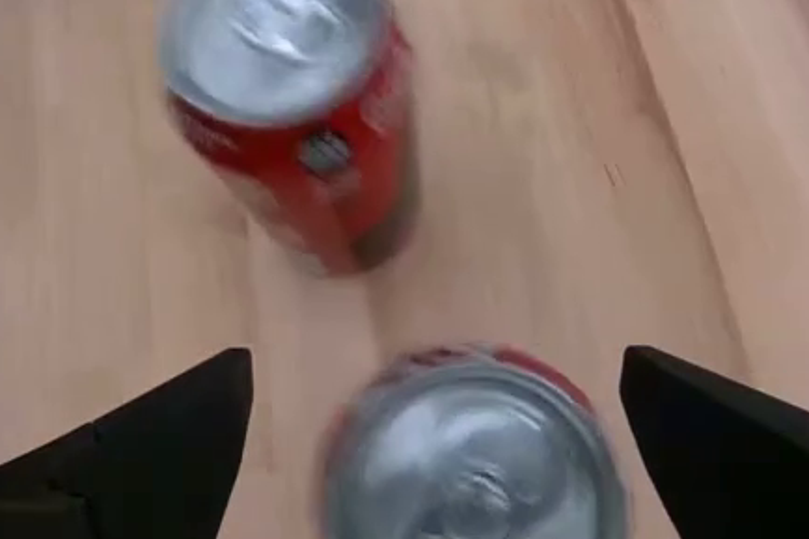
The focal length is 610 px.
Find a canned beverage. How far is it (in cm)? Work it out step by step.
Pixel: (286, 55)
Edges: (198, 152), (410, 56)
Span in pixels = sqrt((410 - 198)^2 + (152 - 56)^2) = 233 px
True span: about 5.8 cm
Depth = focal length * true span / span in pixels = 610 * 5.8 / 233 = 15.2 cm
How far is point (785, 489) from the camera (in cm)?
6.9
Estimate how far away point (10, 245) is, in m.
0.266
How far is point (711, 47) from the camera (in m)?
0.263
